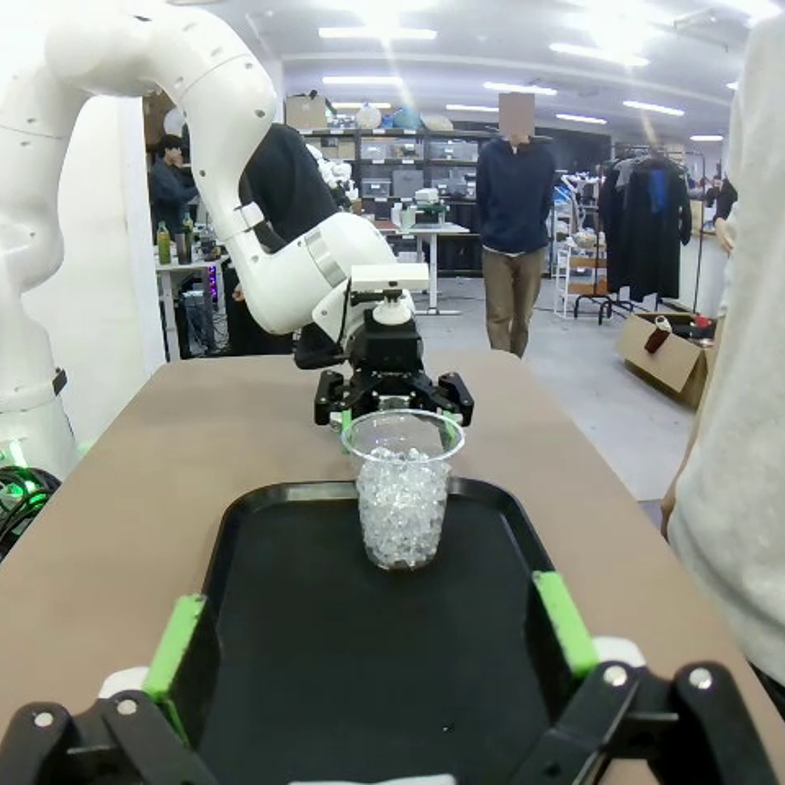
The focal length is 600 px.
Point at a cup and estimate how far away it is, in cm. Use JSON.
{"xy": [403, 486], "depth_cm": 39.0}
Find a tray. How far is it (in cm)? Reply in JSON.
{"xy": [291, 620], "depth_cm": 39.1}
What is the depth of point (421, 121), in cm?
528.5
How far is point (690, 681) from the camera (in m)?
0.095
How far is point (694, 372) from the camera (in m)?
2.633
